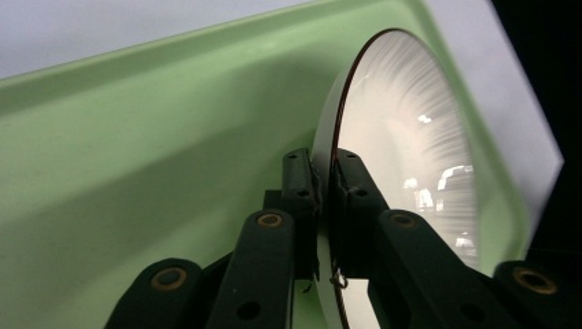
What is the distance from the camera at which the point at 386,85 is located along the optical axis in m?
0.174

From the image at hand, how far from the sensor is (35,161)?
4.17 inches

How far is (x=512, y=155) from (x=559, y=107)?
0.183m

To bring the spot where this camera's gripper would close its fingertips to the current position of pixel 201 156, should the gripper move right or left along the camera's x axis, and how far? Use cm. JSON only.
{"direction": "left", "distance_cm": 5.2}

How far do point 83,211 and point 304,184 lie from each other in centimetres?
8.6

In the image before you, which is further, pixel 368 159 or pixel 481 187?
pixel 481 187

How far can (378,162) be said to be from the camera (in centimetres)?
18.8

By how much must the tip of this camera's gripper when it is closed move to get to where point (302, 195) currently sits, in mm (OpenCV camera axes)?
(-6, 1, -28)

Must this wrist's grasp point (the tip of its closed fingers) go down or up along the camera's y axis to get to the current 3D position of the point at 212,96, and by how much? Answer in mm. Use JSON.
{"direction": "up", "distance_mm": 41}

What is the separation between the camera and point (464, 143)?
211mm

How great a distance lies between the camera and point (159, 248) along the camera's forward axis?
0.401 ft

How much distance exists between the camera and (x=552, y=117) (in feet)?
1.419

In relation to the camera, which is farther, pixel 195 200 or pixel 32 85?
pixel 195 200

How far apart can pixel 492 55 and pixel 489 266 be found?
25.4cm

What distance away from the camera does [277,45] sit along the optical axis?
17.7 centimetres

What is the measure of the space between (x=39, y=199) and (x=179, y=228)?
0.163ft

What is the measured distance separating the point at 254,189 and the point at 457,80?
0.232 meters

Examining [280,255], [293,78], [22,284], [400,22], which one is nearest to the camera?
[280,255]

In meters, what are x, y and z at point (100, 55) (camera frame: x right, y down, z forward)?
(-0.075, -0.043, 0.116)

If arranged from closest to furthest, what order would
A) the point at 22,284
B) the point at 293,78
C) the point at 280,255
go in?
the point at 280,255
the point at 22,284
the point at 293,78

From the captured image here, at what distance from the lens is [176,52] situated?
0.451 ft

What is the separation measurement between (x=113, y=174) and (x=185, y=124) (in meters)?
0.038

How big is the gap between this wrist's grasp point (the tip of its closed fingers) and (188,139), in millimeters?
65

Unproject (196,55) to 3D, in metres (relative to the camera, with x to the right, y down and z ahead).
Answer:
(-0.046, -0.054, 0.146)

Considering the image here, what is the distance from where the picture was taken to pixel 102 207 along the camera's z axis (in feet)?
0.375

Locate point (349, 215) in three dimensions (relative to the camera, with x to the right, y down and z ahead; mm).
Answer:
(15, 13, 77)

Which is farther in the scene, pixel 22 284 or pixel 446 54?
pixel 446 54
